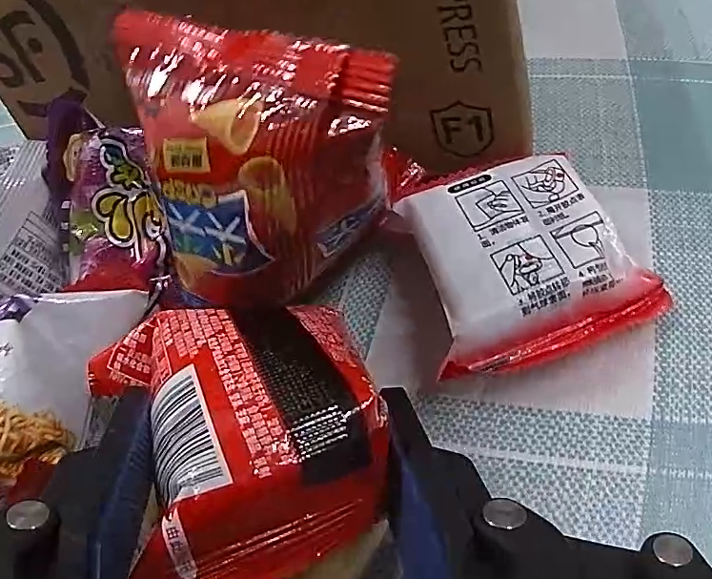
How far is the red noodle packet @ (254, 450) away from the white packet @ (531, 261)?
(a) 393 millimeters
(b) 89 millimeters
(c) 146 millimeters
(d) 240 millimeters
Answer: b
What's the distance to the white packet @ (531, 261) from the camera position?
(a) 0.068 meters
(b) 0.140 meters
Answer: b
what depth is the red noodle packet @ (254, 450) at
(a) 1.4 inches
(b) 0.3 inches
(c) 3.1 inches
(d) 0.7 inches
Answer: c
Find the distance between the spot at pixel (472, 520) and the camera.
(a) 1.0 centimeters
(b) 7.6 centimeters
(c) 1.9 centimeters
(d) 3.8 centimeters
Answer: b
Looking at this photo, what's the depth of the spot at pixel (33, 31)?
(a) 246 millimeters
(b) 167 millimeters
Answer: b
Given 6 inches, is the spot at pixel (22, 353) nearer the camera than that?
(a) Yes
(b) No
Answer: a
